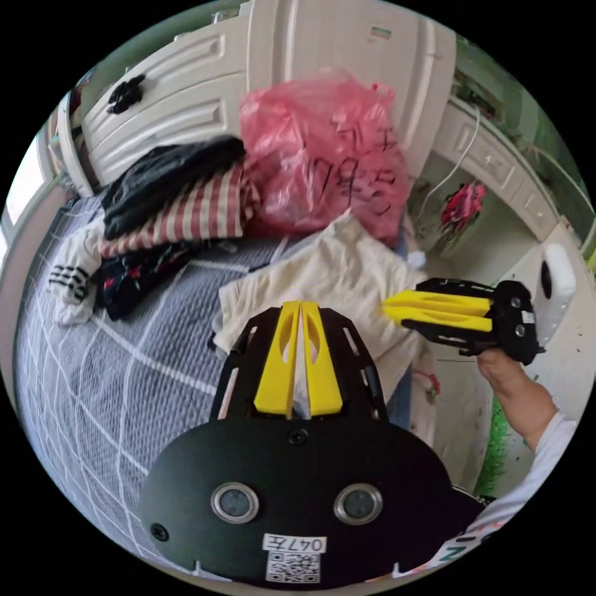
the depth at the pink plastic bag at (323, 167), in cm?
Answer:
23.4 cm
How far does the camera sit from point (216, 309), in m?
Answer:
0.226 m
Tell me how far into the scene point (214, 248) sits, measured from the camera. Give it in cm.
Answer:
28.1 cm
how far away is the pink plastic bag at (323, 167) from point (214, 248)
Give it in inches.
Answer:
9.1 in
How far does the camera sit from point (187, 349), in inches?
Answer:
8.4 in
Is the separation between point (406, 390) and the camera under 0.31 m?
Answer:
Yep
